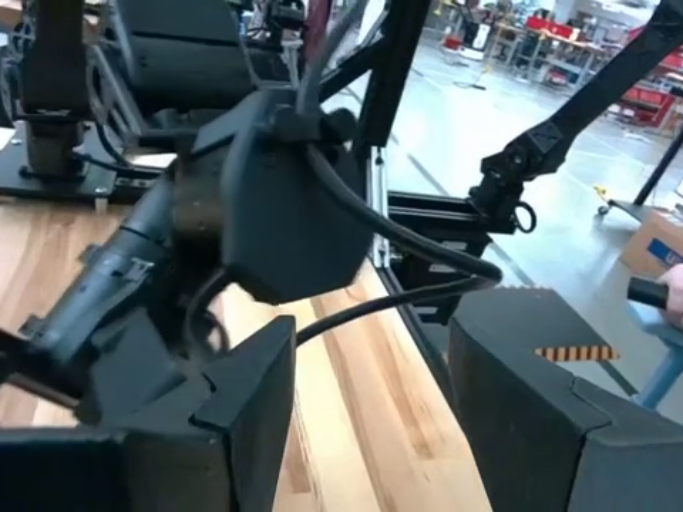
the spot at pixel (144, 268) vs the spot at pixel (29, 50) nearer	the spot at pixel (144, 268)
estimated depth of the spot at pixel (296, 488)	30.8cm
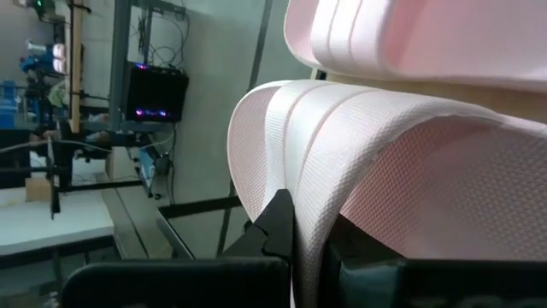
the spot at pixel (418, 263) vs the spot at pixel (514, 22) nearer	the spot at pixel (418, 263)
estimated depth of the spot at pixel (159, 75)	222.7cm
